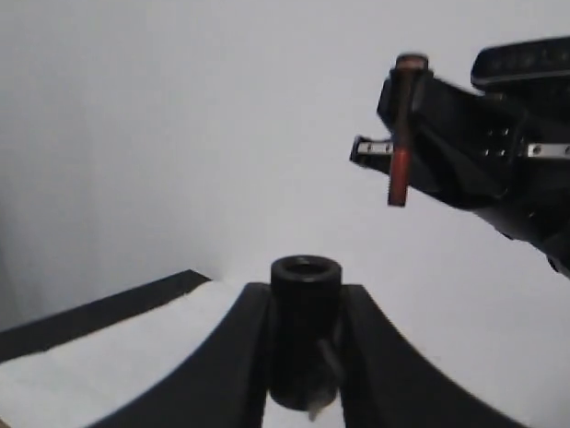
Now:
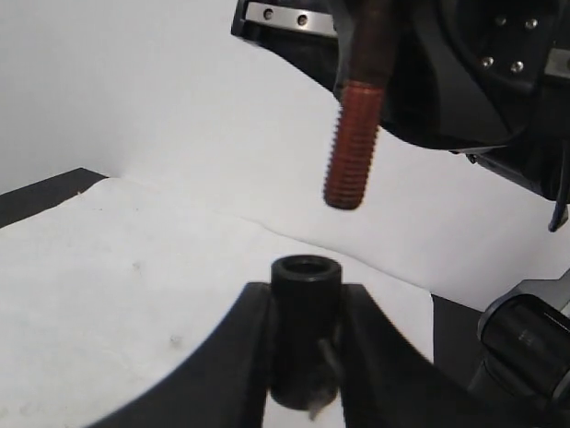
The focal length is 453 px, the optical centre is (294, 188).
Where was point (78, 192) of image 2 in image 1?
[184, 293]
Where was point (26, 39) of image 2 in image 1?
[159, 160]
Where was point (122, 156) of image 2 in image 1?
[224, 261]
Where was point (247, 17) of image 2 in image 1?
moved
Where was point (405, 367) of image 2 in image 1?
on the gripper
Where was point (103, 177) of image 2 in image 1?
[207, 280]
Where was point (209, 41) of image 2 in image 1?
[307, 167]
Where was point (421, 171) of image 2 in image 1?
[513, 300]
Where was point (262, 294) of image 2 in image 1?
on the gripper
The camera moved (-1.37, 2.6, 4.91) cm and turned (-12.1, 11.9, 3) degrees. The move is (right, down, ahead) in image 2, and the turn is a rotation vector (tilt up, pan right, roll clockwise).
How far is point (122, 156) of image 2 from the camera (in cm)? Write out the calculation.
Match in image 1: (224, 261)
Lens distortion: small
With the camera's turn undone = (224, 261) rotated by (12.1, -11.9, -3) degrees = (126, 172)
Parallax in y = 172 − 156 = 16 px
Pixels from centre = 172 − 188 = -16 px
Depth = (focal length × move down − pixels from centre × move ahead) ÷ parallax = (453 × 2.6 − (-16) × 4.91) ÷ 16 = (1177.8 − (-78.56)) ÷ 16 = 1256.36 ÷ 16 = 78.5 cm
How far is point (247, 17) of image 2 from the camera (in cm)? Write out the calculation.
Match in image 1: it moved, so can't triangulate
Estimated depth ≈ 18.2 cm
